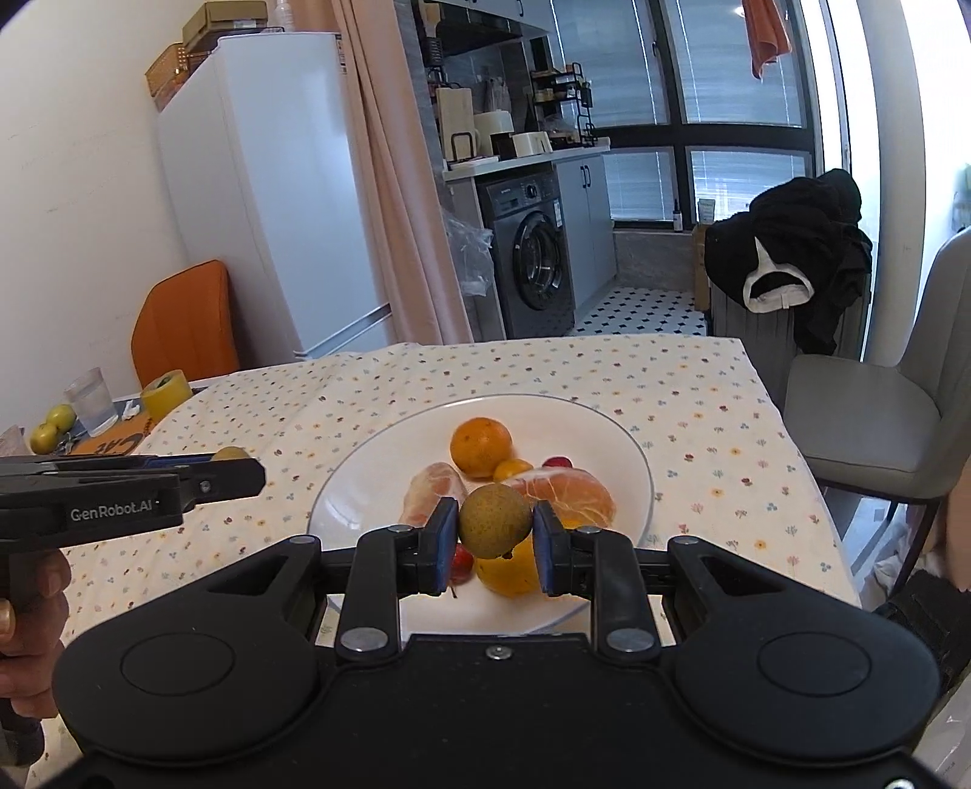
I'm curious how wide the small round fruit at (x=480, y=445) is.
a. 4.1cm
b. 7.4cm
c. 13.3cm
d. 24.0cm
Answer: a
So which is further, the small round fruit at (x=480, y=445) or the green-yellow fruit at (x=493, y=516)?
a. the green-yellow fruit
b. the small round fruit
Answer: b
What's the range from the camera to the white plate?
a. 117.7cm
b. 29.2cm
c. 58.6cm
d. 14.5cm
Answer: b
